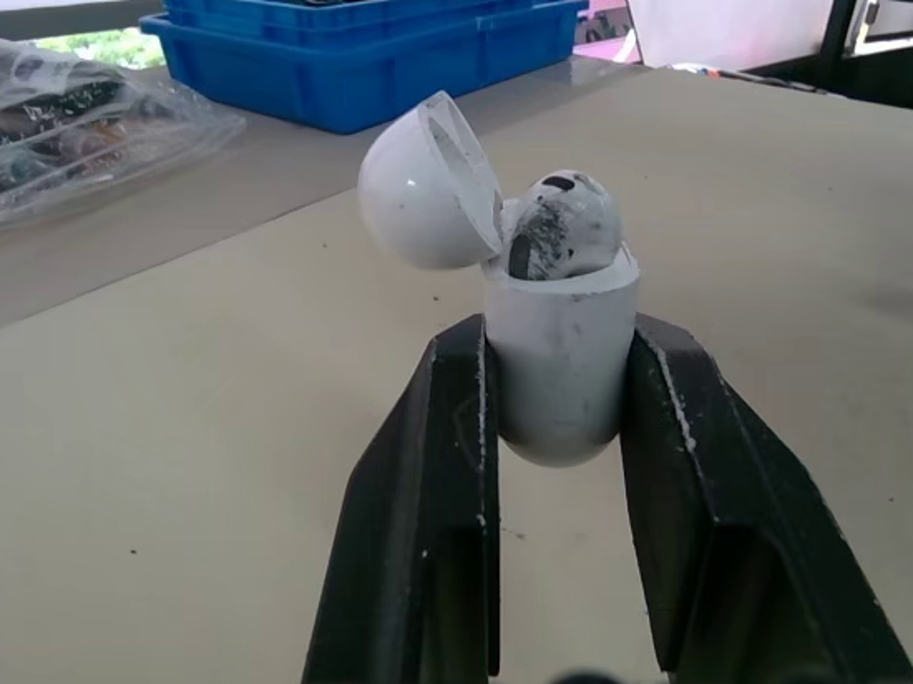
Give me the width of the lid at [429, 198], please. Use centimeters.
1.8
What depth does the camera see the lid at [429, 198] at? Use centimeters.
7.2
